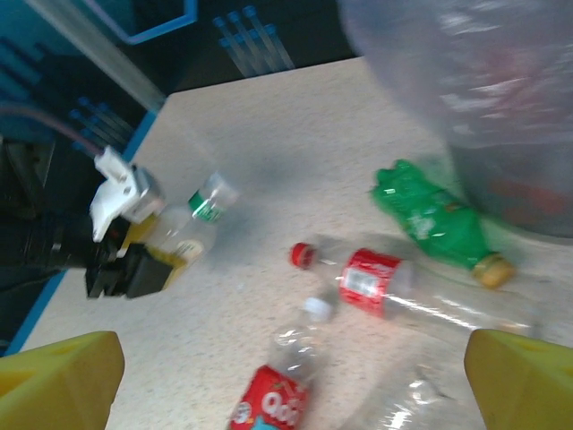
**Question:** Which way, left or right in the camera's view, would the white cap at (319, 309) move if kicked on the side turned away from the green bottle at (444, 227)?
**Answer:** Right.

**Question:** Cropping slivers off the image's lower edge, which object is lost sooner, the green bottle at (444, 227) or the white cap at (319, 309)?
**Answer:** The white cap.

**Question:** Suppose the camera were aimed squarely at the green bottle at (444, 227). Which way, right or left, should it pan to center the white cap at (319, 309)?
**Answer:** Left.

**Question:** Trimming the picture strip by strip from its bottom, does the white cap at (319, 309) survive longer than the green bottle at (444, 227)?
**Answer:** No.

